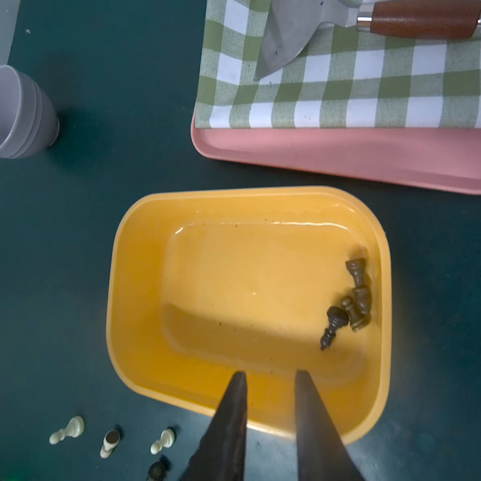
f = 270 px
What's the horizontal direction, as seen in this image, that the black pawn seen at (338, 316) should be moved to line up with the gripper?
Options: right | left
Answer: left
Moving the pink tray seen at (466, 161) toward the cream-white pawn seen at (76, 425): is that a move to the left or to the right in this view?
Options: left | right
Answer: left
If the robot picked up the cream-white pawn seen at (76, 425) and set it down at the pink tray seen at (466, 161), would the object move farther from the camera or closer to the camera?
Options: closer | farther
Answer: closer
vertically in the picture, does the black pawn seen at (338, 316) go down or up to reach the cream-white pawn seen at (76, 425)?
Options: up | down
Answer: down
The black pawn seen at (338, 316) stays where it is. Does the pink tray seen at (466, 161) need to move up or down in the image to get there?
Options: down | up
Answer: down
